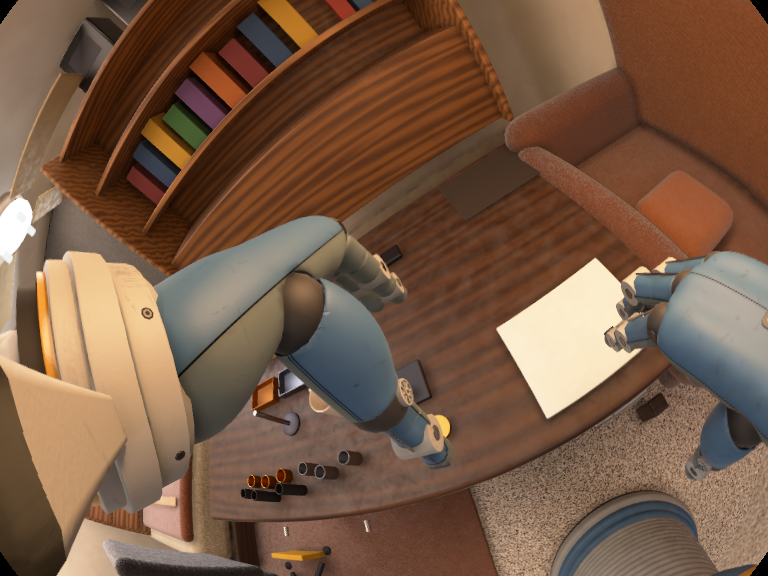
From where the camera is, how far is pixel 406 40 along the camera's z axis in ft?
3.272

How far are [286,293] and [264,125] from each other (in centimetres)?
145.1

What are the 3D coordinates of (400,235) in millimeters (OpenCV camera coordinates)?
(55, -176, 929)

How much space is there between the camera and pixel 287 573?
1.038m

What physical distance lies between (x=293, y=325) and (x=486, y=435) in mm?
501

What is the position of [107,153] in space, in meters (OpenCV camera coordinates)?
(-1.586, -0.772, 0.909)

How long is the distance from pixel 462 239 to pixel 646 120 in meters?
1.031

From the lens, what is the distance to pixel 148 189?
100.8 centimetres

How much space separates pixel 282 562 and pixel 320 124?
2.436 m

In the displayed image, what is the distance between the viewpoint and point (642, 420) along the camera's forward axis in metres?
0.685

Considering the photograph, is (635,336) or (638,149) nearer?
(635,336)

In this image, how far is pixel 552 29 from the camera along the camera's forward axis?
2.562 feet

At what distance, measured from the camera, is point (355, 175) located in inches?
43.66

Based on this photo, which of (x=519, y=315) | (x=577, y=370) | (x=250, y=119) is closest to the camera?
(x=577, y=370)

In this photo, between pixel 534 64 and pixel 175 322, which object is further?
pixel 534 64

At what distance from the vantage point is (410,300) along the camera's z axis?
0.755 metres

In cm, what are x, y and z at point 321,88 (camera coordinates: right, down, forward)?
(-30.5, -97.3, 110.6)

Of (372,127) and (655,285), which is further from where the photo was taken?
(372,127)

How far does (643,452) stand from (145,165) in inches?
99.89

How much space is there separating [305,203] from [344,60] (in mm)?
749

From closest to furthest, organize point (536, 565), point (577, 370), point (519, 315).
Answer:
point (577, 370) < point (519, 315) < point (536, 565)

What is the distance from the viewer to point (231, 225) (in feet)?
3.671

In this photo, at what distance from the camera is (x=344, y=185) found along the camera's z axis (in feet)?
3.707
